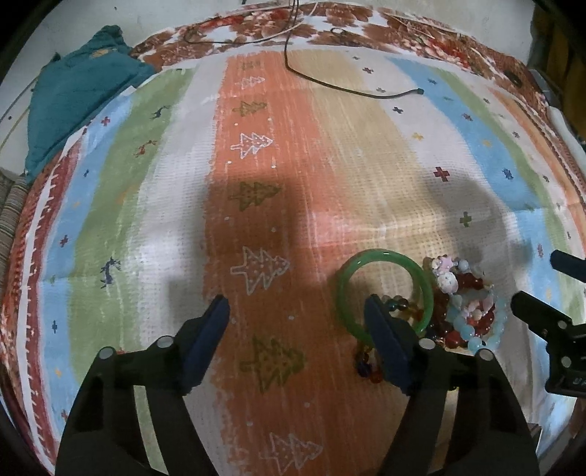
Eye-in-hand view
The camera is separated from the spot at pixel (304,283) by 15.6 centimetres.
The spot at pixel (431,289) and the spot at pixel (110,215) sit about 31.0 centimetres from each other.
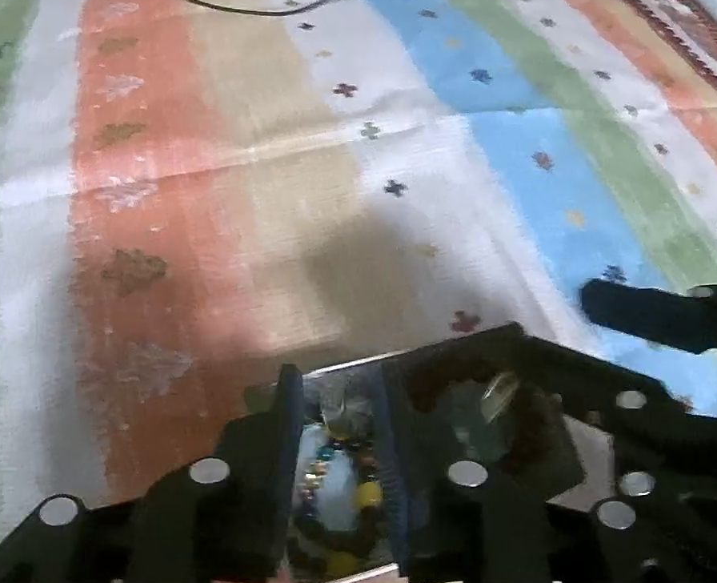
The camera is separated from the spot at pixel (9,468) by 20.9 centimetres.
The spot at pixel (645,264) and the spot at pixel (153,8) sit about 53.9 centimetres from each other.
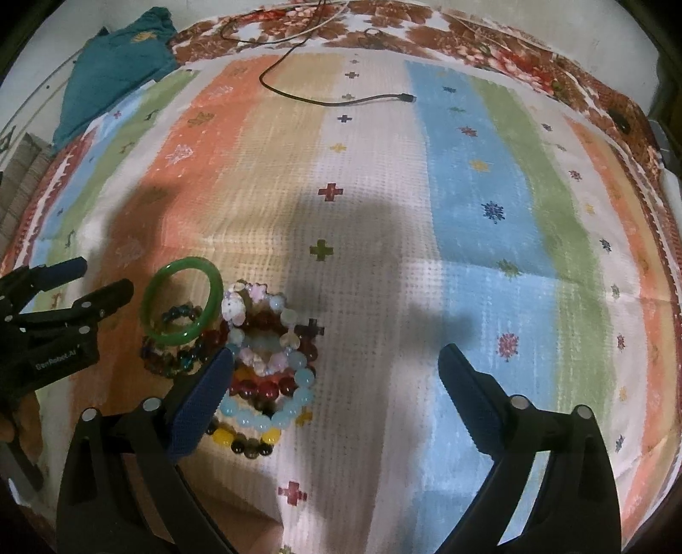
The camera is separated from the spot at pixel (387,440) by 13.9 centimetres.
The spot at pixel (477,394) and the spot at pixel (218,140) sit about 31.4 centimetres from each other.
